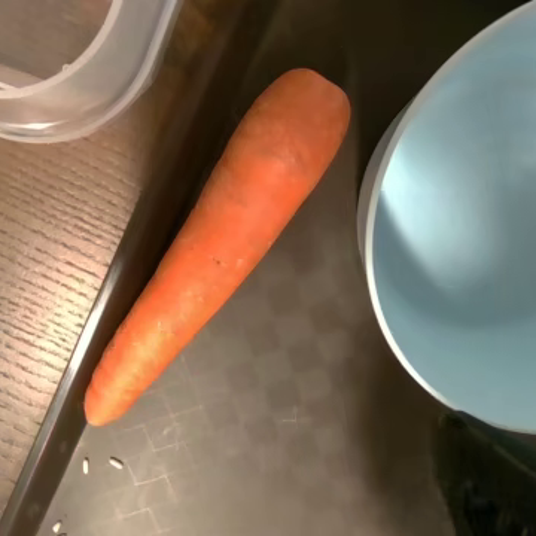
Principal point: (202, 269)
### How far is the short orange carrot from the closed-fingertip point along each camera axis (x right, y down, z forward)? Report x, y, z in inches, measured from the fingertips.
0.9, -2.6, 1.7

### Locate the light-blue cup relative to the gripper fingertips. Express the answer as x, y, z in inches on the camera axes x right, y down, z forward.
4.4, -2.3, 2.9

